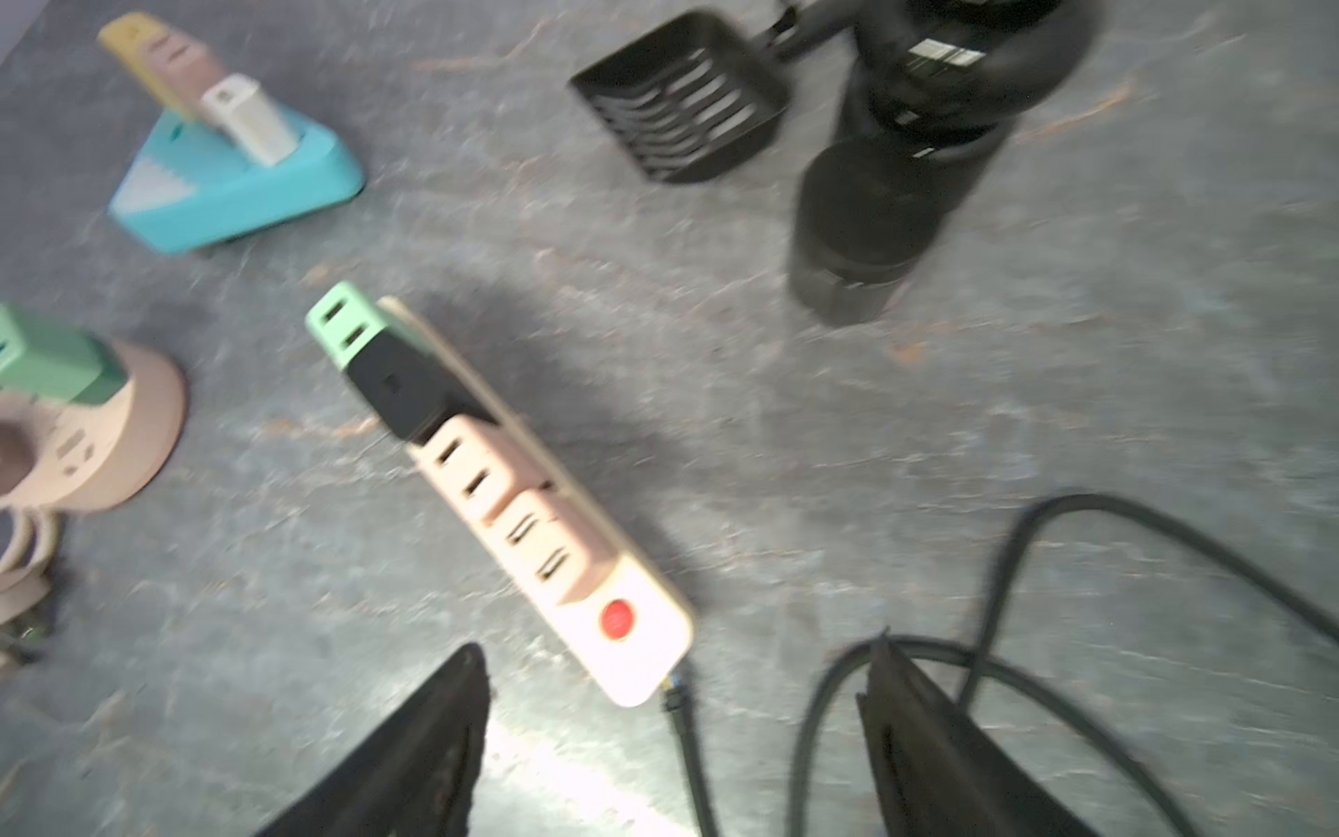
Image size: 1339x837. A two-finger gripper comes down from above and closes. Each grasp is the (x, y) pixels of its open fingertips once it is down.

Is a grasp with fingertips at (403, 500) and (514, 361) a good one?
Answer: Yes

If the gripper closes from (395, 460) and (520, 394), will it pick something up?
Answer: Yes

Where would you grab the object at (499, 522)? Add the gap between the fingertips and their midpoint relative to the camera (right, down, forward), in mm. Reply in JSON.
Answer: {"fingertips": [[444, 504], [525, 416]], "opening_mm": 52, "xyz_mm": [-86, 22, 218]}

